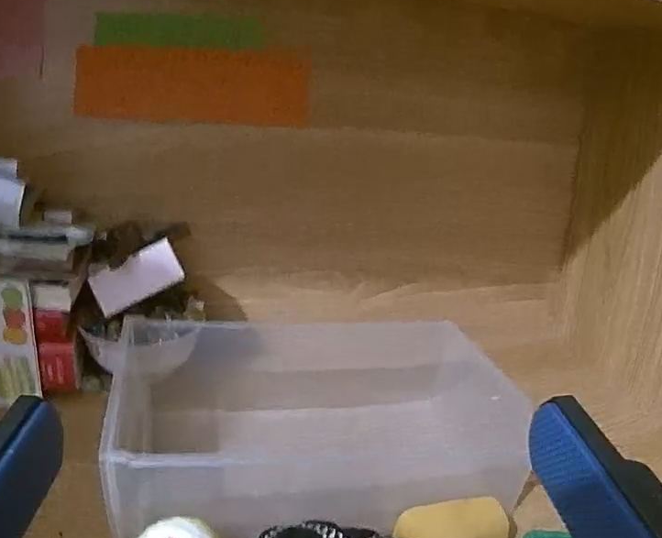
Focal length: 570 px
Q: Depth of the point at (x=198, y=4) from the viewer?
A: ~16.8 inches.
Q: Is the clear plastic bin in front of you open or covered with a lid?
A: The clear plastic bin is open, with no lid on it.
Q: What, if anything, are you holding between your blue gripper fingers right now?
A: Nothing appears to be held, as the blue fingers are spread wide apart.
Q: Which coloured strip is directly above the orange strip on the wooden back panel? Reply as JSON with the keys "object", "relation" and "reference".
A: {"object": "green strip", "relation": "above", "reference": "orange strip"}
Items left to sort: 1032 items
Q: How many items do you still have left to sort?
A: I still have 1032 items left to sort.
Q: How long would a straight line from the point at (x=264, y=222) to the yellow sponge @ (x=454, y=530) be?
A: ~12.7 inches.
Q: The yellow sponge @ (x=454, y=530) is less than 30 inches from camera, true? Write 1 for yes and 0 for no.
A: 1
